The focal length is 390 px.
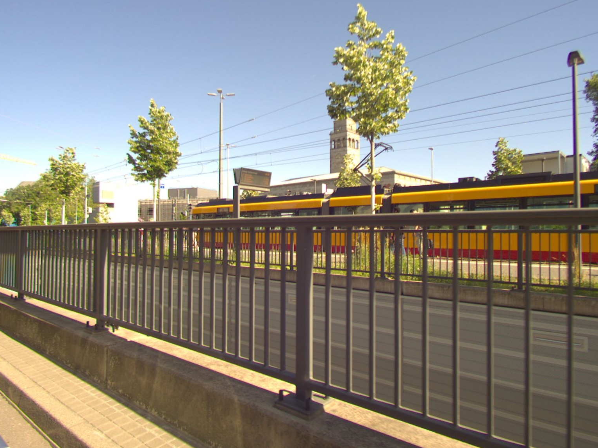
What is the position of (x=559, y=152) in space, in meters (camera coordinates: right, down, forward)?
(22.40, -6.04, 34.85)

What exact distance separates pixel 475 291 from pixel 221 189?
32.5 metres

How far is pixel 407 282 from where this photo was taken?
7.60 metres

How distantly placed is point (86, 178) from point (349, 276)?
1979cm

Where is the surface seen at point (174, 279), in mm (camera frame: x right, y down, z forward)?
(-4030, 1741, 12420)

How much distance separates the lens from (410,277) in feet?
25.8

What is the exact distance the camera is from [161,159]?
16655 mm

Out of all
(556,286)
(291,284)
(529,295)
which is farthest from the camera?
(291,284)

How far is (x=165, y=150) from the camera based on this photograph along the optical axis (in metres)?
15.7

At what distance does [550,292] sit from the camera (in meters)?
7.12

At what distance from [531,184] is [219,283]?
39.2 ft

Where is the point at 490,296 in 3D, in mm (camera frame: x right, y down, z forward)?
(3234, 1186, 6768)

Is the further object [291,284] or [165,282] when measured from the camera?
[165,282]

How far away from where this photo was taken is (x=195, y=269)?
11730mm

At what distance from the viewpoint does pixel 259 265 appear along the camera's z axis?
12010mm

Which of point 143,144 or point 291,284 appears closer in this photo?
point 291,284

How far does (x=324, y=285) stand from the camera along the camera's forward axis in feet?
29.0

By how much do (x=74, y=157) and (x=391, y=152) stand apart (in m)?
18.0

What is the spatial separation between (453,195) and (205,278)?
35.1 ft

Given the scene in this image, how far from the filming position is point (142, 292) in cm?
1359

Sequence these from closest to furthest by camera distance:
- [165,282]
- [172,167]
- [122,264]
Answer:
[165,282] < [122,264] < [172,167]

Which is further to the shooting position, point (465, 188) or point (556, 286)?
point (465, 188)

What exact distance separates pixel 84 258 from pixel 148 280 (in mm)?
9951
